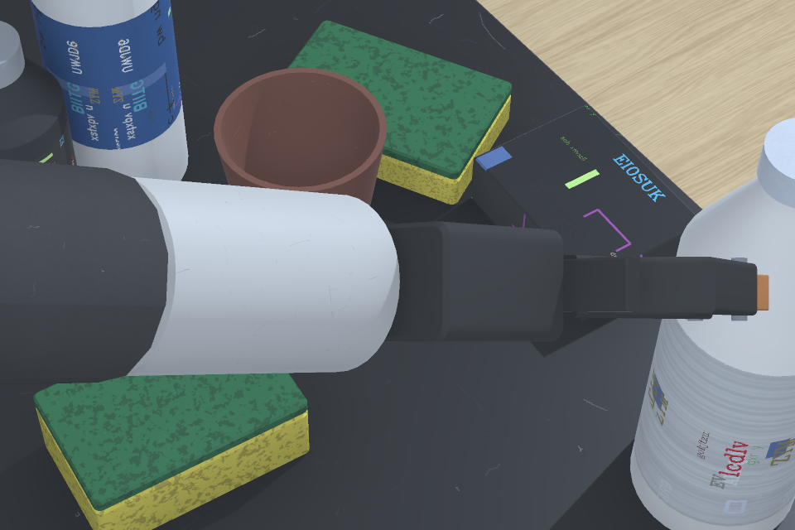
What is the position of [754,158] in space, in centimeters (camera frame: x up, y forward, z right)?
(10.9, 172.0, 36.5)

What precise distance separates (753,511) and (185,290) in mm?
362

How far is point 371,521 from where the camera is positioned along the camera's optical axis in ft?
2.264

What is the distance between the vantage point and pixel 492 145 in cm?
82.3

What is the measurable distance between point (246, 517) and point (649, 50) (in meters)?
1.225

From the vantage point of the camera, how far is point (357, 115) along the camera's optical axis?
750 millimetres

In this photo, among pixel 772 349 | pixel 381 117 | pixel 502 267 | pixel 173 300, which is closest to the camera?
pixel 173 300

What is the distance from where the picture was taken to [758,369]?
59.3cm

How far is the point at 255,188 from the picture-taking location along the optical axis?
41.0cm

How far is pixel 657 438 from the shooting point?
0.661m

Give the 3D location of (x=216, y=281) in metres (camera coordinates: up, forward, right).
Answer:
(-0.004, 0.378, -0.041)

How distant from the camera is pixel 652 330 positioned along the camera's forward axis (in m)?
0.755

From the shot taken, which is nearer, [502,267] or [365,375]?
[502,267]

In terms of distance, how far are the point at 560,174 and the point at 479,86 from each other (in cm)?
7.1

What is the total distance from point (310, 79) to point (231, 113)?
0.040 metres

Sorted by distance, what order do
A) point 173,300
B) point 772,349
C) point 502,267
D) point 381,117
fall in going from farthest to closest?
point 381,117
point 772,349
point 502,267
point 173,300

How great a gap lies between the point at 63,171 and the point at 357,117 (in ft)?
1.291

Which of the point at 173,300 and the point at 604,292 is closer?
the point at 173,300

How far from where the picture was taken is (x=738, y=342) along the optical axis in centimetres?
58.6

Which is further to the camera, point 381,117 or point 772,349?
point 381,117

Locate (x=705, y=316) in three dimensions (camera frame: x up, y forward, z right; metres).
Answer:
(-0.015, 0.486, 0.089)

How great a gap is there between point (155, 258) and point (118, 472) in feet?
1.023

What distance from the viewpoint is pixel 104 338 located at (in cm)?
36.0
